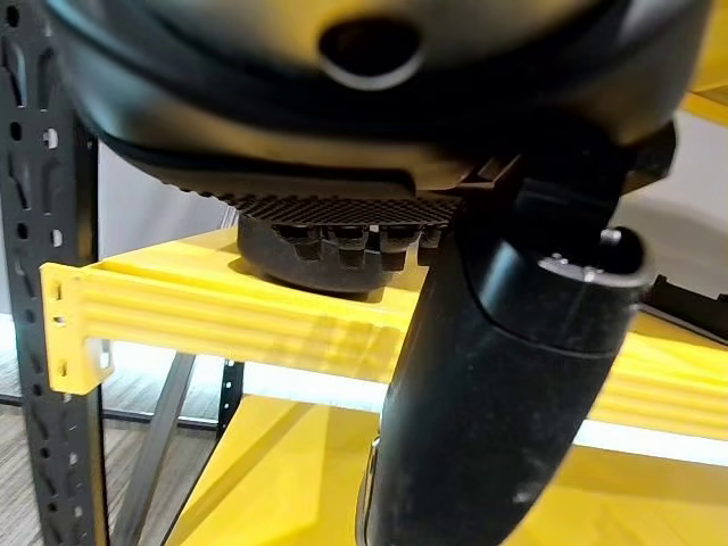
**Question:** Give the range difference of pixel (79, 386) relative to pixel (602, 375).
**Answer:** Around 19.2 centimetres.

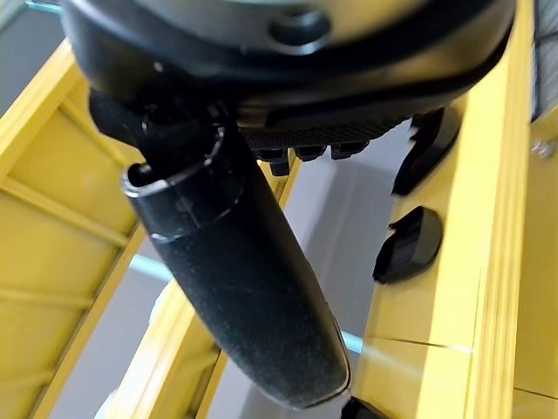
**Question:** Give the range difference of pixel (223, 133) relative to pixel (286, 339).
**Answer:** Around -2.3 centimetres.

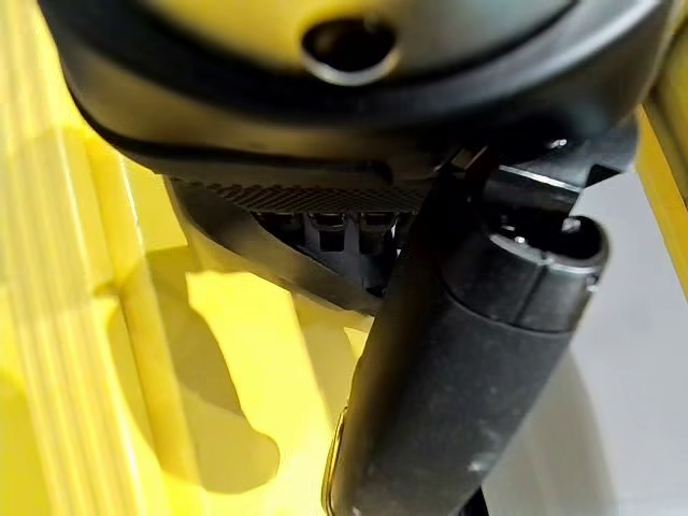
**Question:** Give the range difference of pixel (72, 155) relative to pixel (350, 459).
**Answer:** Around 2.7 centimetres.

